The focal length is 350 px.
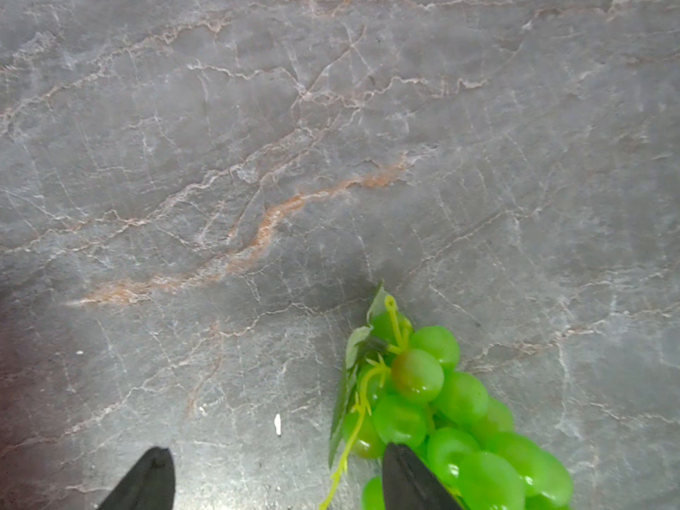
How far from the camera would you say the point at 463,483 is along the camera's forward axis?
0.414 feet

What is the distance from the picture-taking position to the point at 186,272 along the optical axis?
0.16 metres

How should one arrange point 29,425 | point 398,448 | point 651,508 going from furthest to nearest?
point 651,508
point 29,425
point 398,448

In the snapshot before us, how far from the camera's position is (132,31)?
15.8 centimetres

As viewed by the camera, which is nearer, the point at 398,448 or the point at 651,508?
the point at 398,448

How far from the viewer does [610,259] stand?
21.2cm

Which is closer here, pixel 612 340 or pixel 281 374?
pixel 281 374

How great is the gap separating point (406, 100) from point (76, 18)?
16.7 cm

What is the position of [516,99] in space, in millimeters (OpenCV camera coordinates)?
(88, -75, 205)

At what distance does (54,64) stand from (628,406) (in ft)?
1.07

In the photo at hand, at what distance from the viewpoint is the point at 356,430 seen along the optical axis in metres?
0.14

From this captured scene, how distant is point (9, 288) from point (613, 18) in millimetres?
333

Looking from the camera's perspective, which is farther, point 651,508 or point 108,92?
point 651,508

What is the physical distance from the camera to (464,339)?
190 mm

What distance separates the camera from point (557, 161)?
208 millimetres

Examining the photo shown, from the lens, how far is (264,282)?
0.549ft

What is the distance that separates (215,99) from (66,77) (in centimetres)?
7.2

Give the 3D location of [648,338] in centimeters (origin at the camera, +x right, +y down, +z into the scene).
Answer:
(15.5, 4.1, 21.4)

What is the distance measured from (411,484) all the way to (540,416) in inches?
5.79

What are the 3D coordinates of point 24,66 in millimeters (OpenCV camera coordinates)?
(-150, -85, 145)

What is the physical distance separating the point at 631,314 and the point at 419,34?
0.572ft

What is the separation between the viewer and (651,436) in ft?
0.69

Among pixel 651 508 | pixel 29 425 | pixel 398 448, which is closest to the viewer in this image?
pixel 398 448
